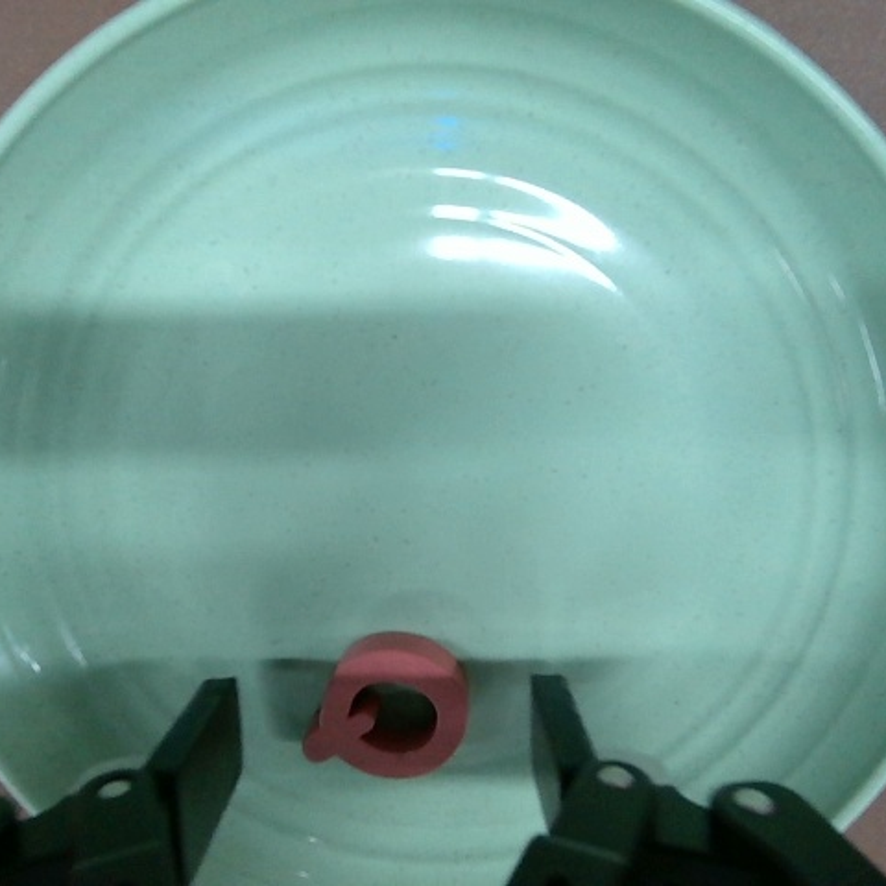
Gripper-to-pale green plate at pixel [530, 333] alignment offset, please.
Move 1.2 inches to the right and 3.3 inches up to align with the pale green plate at pixel [530, 333].
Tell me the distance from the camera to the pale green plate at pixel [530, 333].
About 5.5 inches from the camera.
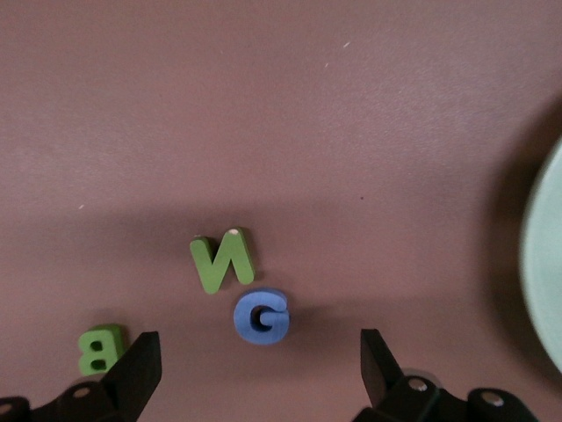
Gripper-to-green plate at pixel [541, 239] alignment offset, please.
Move 5.5 inches to the right and 1.8 inches up to align with the green plate at pixel [541, 239].
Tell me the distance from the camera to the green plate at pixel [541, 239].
About 6.6 inches from the camera.
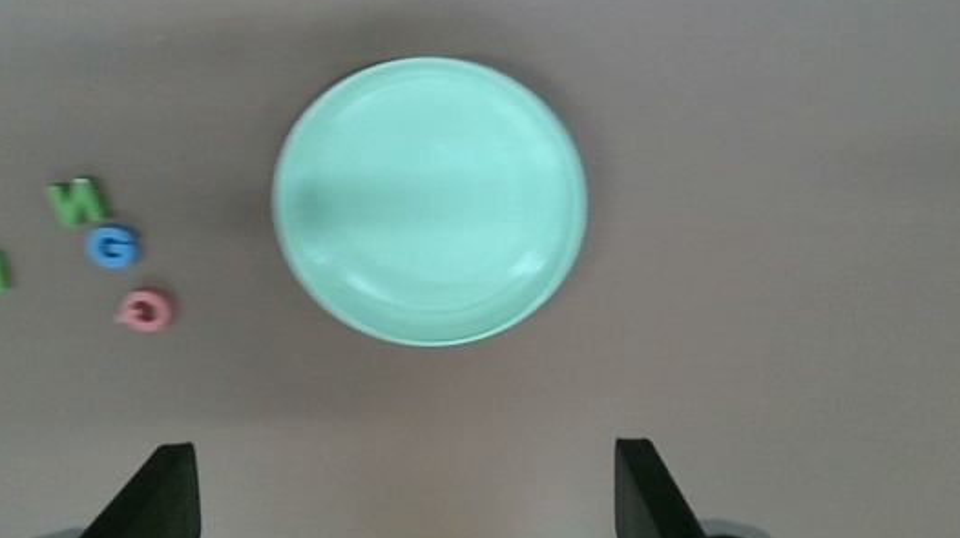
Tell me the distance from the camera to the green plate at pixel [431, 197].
About 18.7 inches from the camera.
